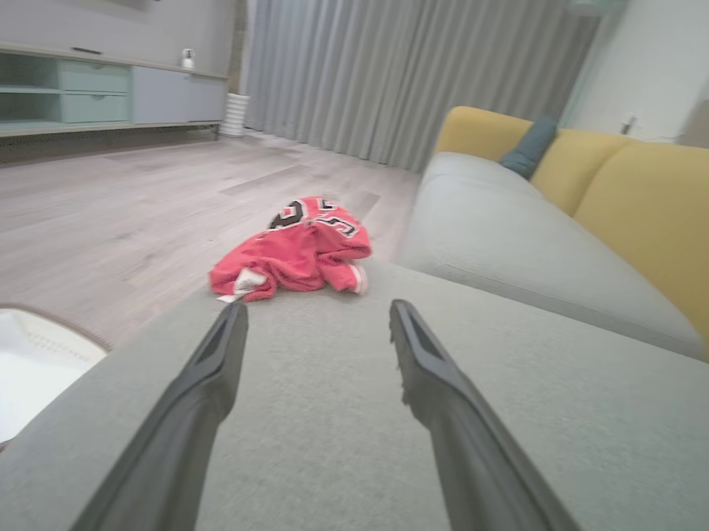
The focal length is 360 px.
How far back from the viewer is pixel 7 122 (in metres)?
1.43

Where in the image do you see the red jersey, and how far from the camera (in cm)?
(295, 250), 41.7 cm

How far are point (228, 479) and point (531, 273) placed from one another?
674 mm

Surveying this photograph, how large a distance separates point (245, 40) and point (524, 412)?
3834mm

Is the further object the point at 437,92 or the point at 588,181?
the point at 437,92

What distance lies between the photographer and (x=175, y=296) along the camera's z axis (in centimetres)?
93.7

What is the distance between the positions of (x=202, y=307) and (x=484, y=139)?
9.035 feet

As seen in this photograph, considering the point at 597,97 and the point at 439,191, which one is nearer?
the point at 439,191

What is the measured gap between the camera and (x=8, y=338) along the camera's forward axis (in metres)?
0.52

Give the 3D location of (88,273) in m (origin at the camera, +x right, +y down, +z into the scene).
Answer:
(-0.742, 0.022, 0.928)

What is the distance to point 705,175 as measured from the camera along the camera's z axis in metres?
0.95

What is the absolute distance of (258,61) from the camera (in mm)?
3727

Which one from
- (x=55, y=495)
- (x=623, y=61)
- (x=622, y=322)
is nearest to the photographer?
(x=55, y=495)

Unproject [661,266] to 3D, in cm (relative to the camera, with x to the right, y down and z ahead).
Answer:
(77.0, 0.3, 96.1)

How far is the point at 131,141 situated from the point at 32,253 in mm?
1708

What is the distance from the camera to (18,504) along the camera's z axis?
6.69 inches

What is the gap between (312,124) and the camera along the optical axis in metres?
3.84

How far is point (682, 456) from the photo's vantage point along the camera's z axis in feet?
0.99
